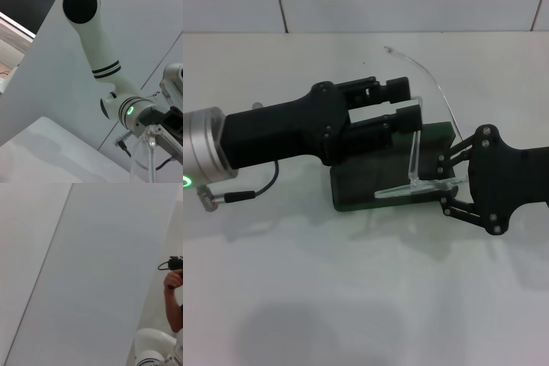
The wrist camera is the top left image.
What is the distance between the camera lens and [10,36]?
544.8 centimetres

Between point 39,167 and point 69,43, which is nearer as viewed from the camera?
point 39,167

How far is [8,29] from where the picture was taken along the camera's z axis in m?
5.382

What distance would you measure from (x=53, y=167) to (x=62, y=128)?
24.6 cm

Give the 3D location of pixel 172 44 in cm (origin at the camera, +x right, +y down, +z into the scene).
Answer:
(24.9, -14.4, 72.8)

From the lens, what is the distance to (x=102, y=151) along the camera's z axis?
0.797 m

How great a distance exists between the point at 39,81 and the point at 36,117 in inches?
5.09

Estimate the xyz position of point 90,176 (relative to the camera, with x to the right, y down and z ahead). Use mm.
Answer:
(-4, 221, 599)

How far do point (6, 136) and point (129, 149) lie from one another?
0.441 meters

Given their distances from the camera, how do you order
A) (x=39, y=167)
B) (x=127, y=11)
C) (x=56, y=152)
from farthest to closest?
(x=127, y=11), (x=56, y=152), (x=39, y=167)

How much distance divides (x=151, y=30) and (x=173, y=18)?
7.0 cm

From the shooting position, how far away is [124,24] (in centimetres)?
73.3

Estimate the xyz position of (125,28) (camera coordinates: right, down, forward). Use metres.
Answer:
(0.107, -0.200, 0.734)

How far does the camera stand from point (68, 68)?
77.1cm

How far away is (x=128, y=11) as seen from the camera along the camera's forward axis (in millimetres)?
726

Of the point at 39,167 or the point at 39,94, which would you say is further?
the point at 39,94

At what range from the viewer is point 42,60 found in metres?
0.779

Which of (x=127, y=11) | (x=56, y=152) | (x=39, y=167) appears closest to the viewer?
(x=39, y=167)

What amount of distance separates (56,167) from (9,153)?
120 mm

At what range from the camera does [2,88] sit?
2.260 meters

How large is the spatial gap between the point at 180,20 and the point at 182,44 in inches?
2.83

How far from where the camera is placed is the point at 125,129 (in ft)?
2.558
